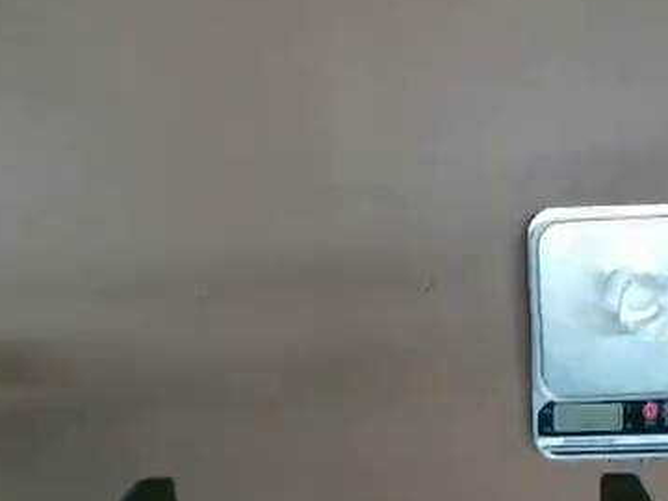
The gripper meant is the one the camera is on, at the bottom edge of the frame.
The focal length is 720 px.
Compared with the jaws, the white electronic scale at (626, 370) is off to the right.
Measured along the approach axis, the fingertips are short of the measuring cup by 397 millimeters.
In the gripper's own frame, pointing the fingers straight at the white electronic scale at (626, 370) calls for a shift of 157 millimeters to the right and 104 millimeters down.
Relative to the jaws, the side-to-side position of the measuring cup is 169 millimeters to the right.
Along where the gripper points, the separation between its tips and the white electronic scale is 398 millimeters.
